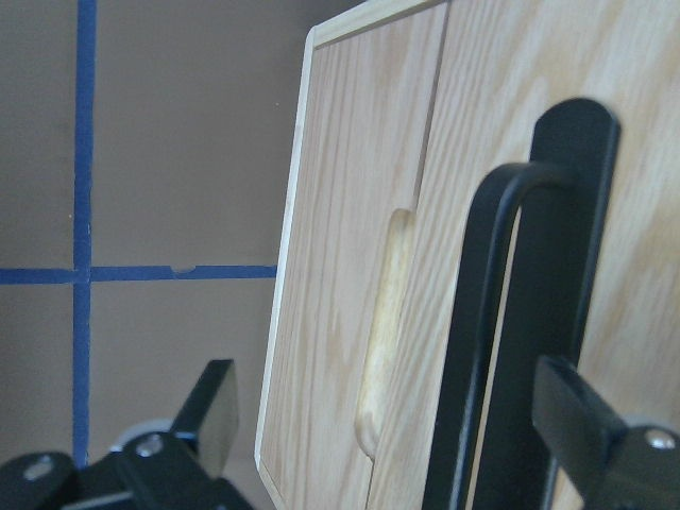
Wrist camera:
### What's farther from the viewpoint: the spot at pixel (193, 138) or the spot at pixel (407, 37)?
the spot at pixel (193, 138)

### what depth is the spot at pixel (204, 143) at
Measure in cm.
approx. 32.5 centimetres

### Give me the range from the camera to the spot at pixel (214, 91). Measure in cm.
approx. 32.1 centimetres

### I need to know: is the spot at pixel (223, 64) over 50 centimetres from the camera? Write 1 for yes and 0 for no.
0

### what is distance between the spot at pixel (204, 143) and the spot at pixel (223, 64)
Measure in cm.
approx. 5.2 centimetres

### Q: distance between the spot at pixel (193, 138) and the spot at pixel (134, 101) (cm)?
approx. 4.0 centimetres

